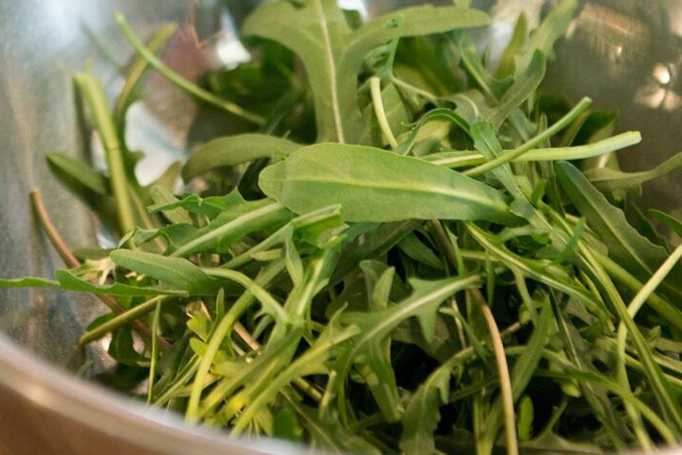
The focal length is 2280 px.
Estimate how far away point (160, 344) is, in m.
0.519
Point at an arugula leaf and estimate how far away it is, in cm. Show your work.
Location: (378, 188)
Edges: (261, 173), (517, 215)
Size in the image = sqrt((517 - 261)^2 + (215 - 173)^2) = 259 px
Real size ≈ 5.6 cm
Distance = focal length * real size / size in the image = 2280 * 5.6 / 259 = 49.3 cm
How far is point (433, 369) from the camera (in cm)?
50.0
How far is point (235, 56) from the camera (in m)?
0.608
